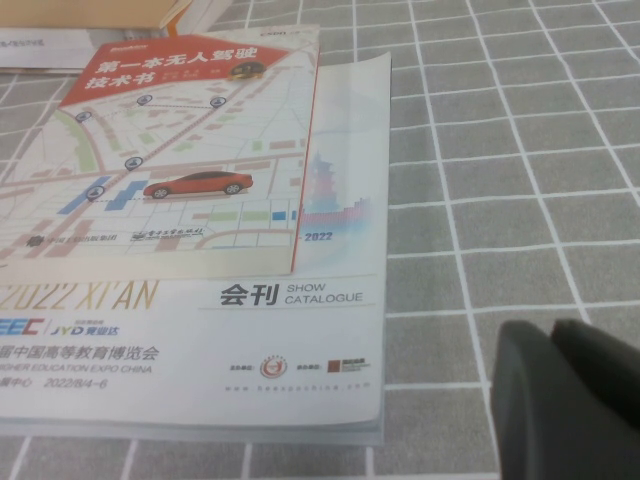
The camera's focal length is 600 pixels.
> How far from the camera would you say the spot at [337, 413] is (centimeters)? Format: JSON
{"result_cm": 23.2}
> What depth would a depth sensor at the camera report for the spot at [514, 262] (centimeters)? Format: JSON
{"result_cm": 28.0}
> Along the viewing direction, how far away is the spot at [240, 50] (centimeters)? Format: JSON
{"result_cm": 44.8}
> how far away is the spot at [255, 180] from the camera in this shot
(Unit: centimeters) Format: JSON
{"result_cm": 33.7}
> Would you say the spot at [547, 287] sits under 60 centimetres away from the camera? Format: JSON
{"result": true}
> Okay, the spot at [322, 288] versus the spot at [268, 117]: which one's closer to the camera? Format: JSON
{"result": "spot at [322, 288]"}
> Determine the distance from the spot at [240, 50] to the spot at [268, 117]. (Unit: centimeters) Format: JSON
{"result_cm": 9.5}
